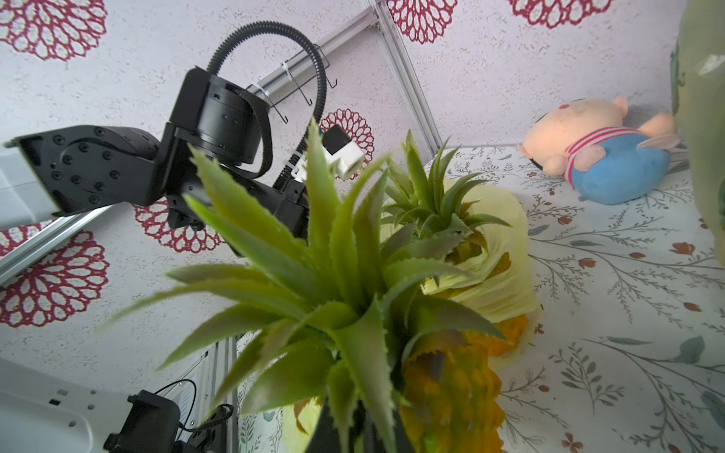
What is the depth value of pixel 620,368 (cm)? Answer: Around 21.6 cm
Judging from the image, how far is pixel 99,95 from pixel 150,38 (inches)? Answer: Around 5.2 in
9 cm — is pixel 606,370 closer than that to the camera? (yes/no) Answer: No
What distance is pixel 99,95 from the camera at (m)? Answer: Around 0.453 m
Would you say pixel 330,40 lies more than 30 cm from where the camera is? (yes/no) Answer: Yes
